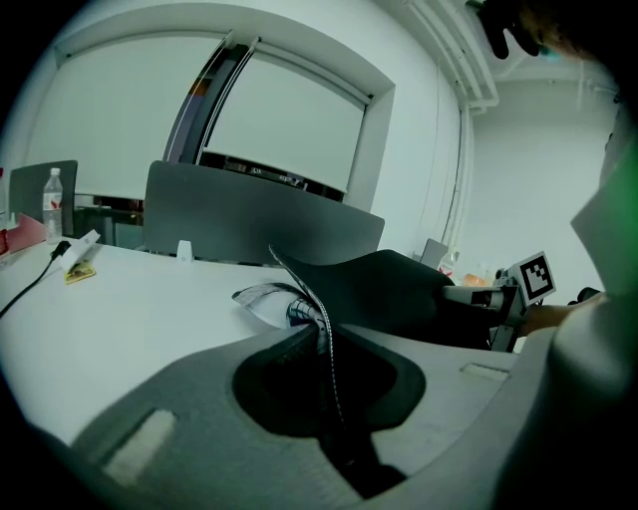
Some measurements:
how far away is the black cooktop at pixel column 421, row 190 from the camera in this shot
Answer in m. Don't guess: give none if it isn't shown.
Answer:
none
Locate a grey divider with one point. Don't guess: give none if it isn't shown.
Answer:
column 249, row 223
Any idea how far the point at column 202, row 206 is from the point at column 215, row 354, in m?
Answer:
0.386
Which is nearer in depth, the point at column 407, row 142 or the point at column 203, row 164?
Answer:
point at column 203, row 164
